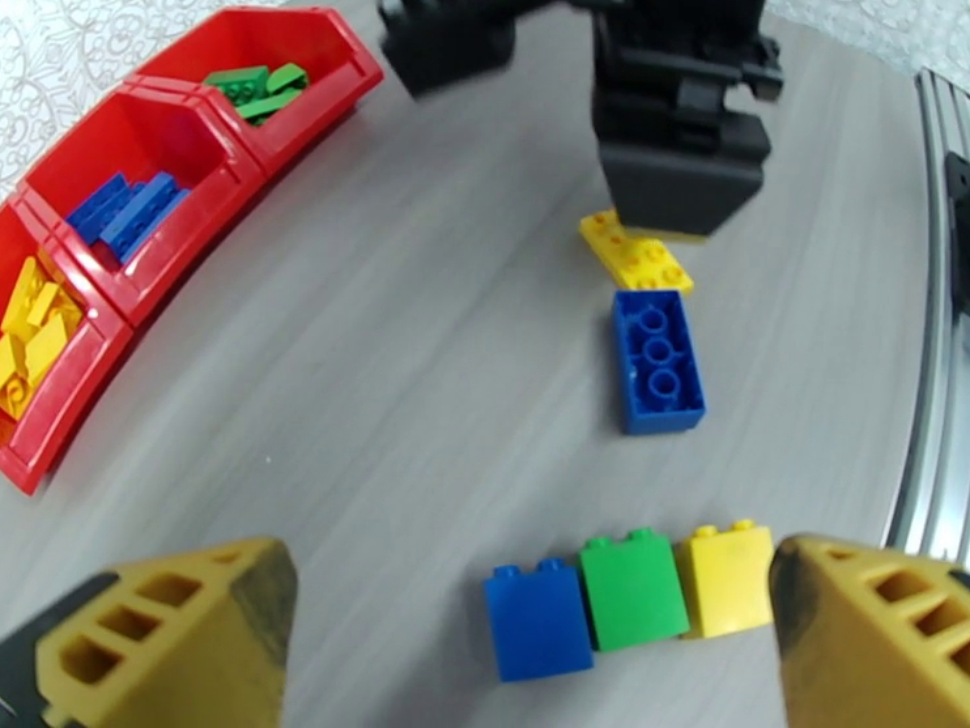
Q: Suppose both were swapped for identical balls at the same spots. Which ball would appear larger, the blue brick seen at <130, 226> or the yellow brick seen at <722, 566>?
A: The yellow brick.
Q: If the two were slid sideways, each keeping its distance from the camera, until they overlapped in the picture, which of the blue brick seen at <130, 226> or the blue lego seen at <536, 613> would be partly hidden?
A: The blue brick.
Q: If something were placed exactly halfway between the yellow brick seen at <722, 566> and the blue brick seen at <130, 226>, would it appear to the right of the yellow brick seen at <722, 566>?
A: No.
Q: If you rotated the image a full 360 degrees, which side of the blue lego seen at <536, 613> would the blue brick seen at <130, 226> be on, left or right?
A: Left.
